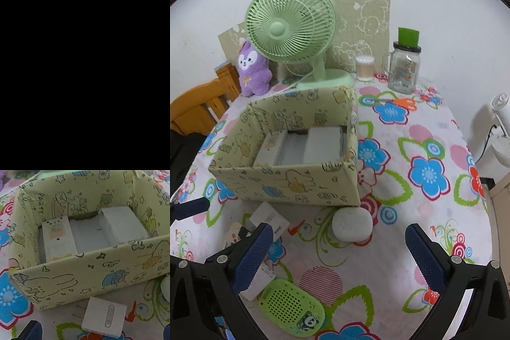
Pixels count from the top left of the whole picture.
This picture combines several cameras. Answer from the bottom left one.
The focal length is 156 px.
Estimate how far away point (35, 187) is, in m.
0.18
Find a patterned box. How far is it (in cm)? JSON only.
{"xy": [100, 264], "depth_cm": 13.0}
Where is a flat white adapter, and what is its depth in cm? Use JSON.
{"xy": [104, 317], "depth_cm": 17.2}
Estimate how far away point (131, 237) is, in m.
0.21
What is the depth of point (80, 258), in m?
0.12
